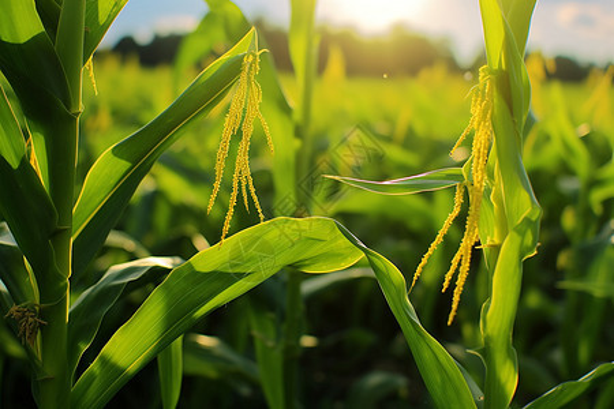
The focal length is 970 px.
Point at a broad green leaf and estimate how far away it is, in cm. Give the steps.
Location: (143, 156)
Endpoints: (75, 273), (253, 30)
Span in pixels = √((253 - 75)² + (273 - 30)²) = 301 px
Physical span ≈ 30.0 cm
Distance = focal length · physical span / span in pixels = 970 · 30.0 / 301 = 96.7 cm
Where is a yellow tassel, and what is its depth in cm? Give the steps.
Location: (471, 186)
Endpoints: (449, 322), (487, 68)
Span in pixels = √((487 - 449)² + (322 - 68)²) = 257 px
Physical span ≈ 23.2 cm
Distance = focal length · physical span / span in pixels = 970 · 23.2 / 257 = 87.6 cm
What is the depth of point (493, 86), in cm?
87.3
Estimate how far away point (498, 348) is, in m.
0.932
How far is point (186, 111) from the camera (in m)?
0.922
